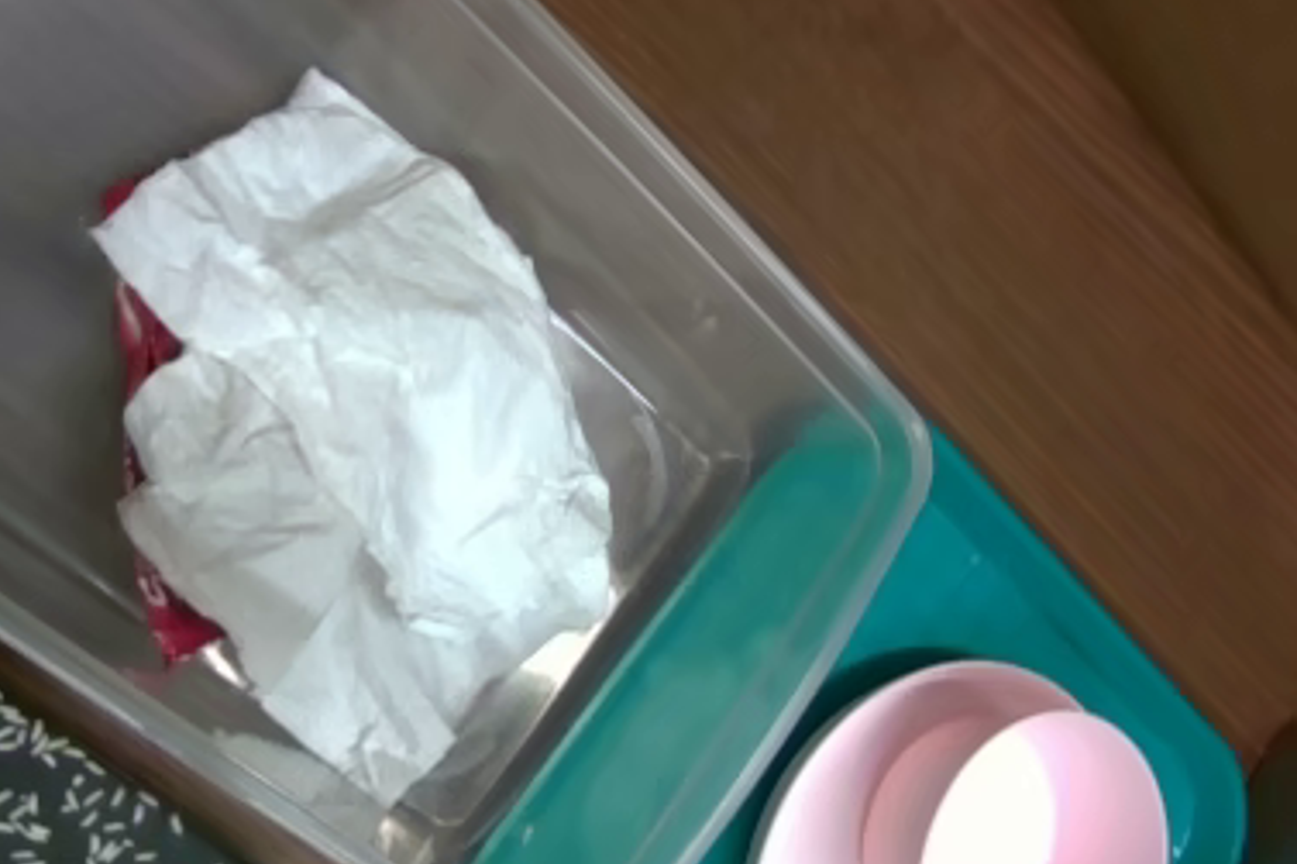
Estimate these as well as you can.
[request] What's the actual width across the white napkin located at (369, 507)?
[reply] 7 inches.
